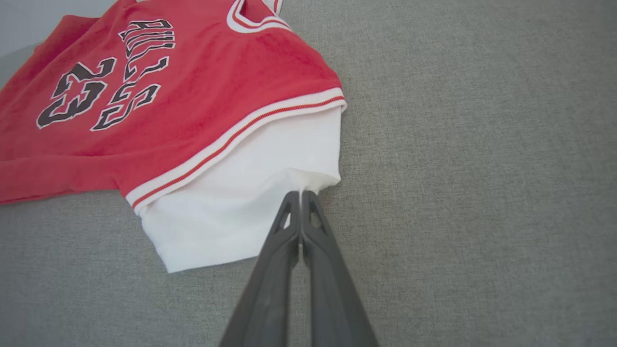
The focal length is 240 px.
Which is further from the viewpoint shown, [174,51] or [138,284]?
[174,51]

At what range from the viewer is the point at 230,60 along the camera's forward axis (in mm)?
180

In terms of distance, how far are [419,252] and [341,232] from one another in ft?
0.142

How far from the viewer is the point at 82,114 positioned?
0.676 ft

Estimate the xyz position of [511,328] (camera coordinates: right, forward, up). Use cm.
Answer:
(10.3, 11.4, -7.9)

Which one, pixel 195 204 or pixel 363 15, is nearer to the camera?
pixel 195 204

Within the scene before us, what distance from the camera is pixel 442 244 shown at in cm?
12.8

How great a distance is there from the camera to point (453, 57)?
169 mm

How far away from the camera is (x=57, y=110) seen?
21.6 cm

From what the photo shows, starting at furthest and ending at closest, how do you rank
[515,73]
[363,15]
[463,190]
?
[363,15] > [515,73] > [463,190]

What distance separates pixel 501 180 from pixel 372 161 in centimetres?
7.3

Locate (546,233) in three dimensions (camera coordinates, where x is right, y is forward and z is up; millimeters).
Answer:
(127, 121, -33)

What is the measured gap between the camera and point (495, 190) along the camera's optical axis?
13.1 centimetres

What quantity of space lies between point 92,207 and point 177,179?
8.2 centimetres

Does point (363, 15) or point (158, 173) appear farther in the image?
point (363, 15)

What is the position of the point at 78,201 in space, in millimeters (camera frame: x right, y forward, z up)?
(-177, 177, -23)

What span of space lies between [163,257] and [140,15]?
278 millimetres

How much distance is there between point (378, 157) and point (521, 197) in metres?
0.080

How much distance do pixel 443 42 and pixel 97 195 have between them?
11.29 inches

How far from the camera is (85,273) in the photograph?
0.160m

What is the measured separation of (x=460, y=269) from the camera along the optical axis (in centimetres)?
12.3

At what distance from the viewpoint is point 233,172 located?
149 mm

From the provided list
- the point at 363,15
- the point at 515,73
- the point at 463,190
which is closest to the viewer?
the point at 463,190
